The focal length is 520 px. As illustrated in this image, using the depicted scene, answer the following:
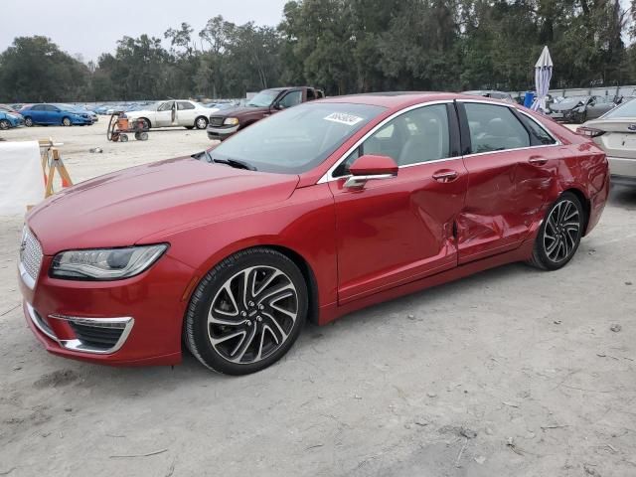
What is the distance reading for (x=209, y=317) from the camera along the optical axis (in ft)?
8.95

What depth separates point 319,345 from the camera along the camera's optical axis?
10.9 feet

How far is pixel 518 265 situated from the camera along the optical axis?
15.6ft

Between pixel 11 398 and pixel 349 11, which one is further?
pixel 349 11

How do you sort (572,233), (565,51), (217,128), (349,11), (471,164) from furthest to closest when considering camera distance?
(349,11)
(565,51)
(217,128)
(572,233)
(471,164)

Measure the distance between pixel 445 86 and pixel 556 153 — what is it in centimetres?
5656

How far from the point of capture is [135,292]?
2510mm

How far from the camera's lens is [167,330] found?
263 cm

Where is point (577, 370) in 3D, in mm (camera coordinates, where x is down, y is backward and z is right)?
(753, -3002, 1487)

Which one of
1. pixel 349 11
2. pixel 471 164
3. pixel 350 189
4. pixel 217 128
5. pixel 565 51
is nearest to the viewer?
pixel 350 189

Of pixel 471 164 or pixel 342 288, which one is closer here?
pixel 342 288

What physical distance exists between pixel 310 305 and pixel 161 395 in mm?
980

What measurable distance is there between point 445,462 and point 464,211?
194cm

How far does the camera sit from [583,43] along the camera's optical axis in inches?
1721

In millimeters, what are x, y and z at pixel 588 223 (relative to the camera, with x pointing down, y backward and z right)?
(-140, -4770, 2461)

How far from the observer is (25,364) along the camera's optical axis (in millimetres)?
3145

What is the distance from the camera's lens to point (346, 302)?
326 cm

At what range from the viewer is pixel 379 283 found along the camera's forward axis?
338 cm

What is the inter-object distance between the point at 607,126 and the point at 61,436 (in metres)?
7.08

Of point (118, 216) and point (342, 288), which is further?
point (342, 288)

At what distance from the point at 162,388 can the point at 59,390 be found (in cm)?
56

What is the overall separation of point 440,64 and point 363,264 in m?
57.4

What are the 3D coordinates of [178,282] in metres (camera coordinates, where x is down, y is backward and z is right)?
(0.22, -2.57, -0.68)
